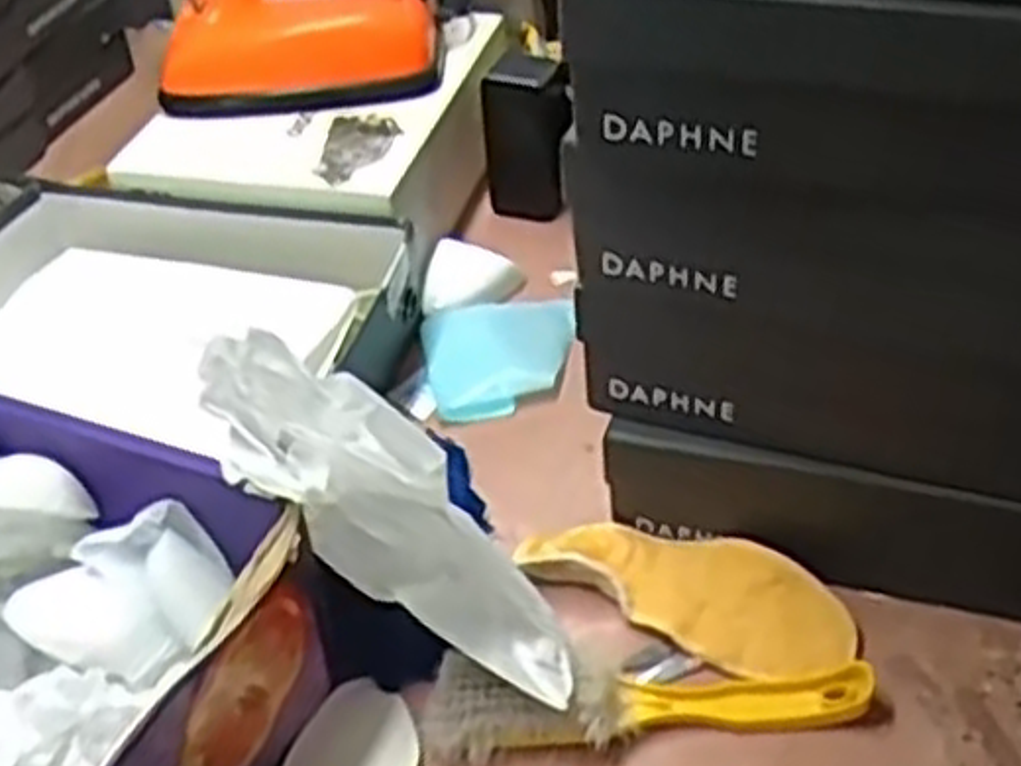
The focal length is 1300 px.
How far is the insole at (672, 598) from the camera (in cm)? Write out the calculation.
Endpoints: (566, 529), (844, 668)
Actual span ~ 17.9 cm
Span in pixels = sqrt((844 - 566)**2 + (668 - 529)**2) = 311 px
Depth = focal length * actual span / span in pixels = 1300 * 17.9 / 311 = 74.8 cm
